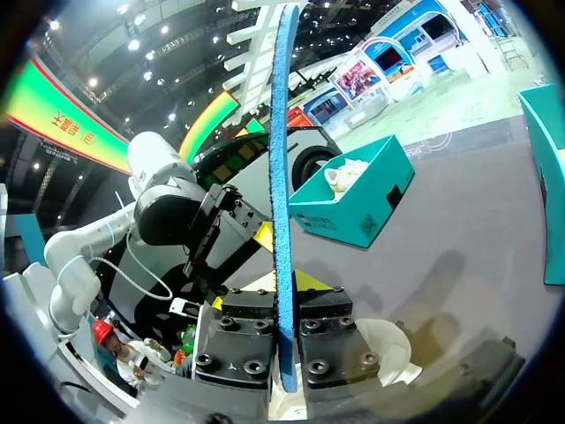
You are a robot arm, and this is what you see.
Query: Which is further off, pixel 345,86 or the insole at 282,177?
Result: Pixel 345,86
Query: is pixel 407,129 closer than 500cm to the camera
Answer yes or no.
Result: Yes
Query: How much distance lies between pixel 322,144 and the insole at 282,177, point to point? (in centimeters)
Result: Around 311.0cm
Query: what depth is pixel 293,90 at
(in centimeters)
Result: Around 685.0cm
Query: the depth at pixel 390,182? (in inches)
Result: Around 16.6in
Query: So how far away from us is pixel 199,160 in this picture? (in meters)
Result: Around 2.366m
